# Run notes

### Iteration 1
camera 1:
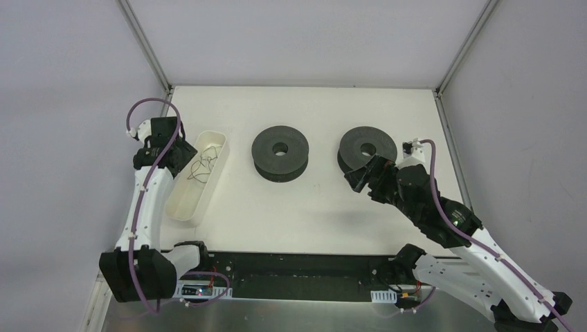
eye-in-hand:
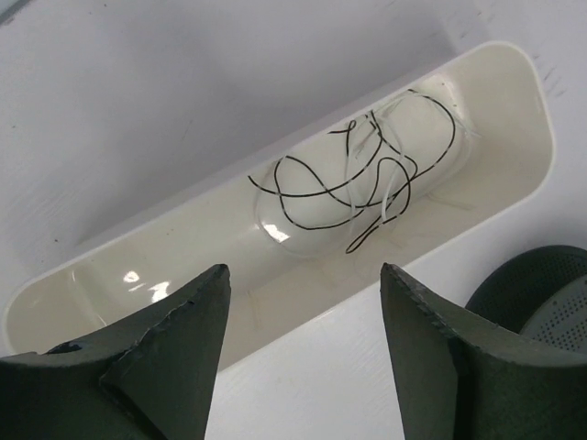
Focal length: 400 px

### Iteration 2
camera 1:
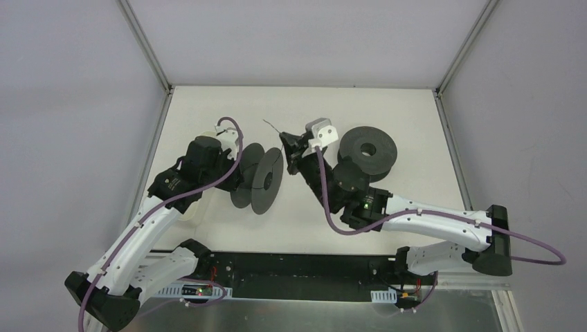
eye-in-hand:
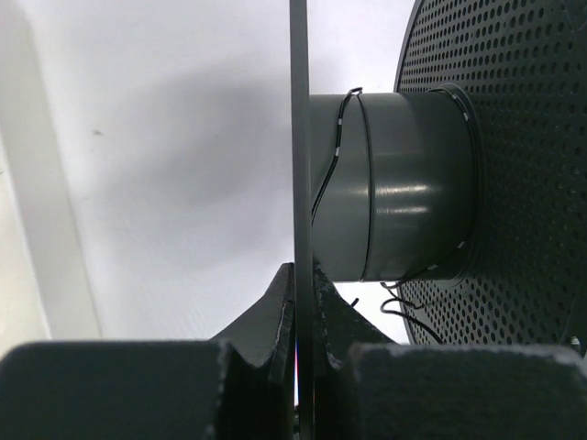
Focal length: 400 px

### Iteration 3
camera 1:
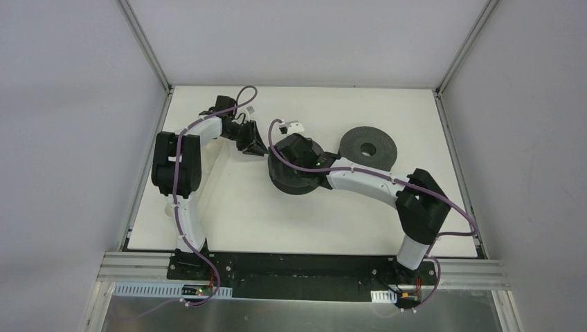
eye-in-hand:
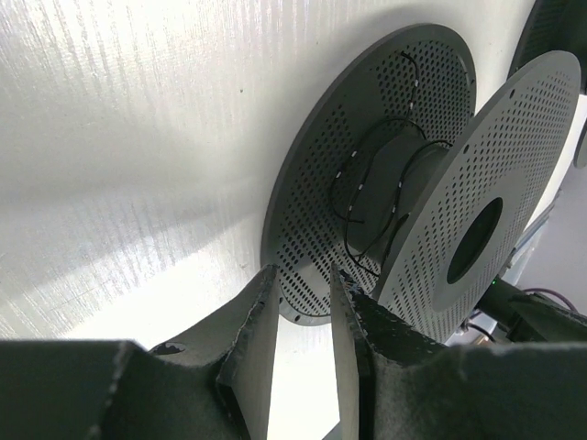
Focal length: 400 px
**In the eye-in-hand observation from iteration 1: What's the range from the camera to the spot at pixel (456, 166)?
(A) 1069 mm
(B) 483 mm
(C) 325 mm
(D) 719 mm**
C

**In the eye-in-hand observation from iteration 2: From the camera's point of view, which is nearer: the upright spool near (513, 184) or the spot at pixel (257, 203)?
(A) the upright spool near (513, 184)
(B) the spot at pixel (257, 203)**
A

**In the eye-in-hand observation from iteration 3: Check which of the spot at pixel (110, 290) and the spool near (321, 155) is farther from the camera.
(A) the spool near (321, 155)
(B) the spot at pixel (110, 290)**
A

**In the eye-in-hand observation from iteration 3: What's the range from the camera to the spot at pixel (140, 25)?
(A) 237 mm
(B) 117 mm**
B

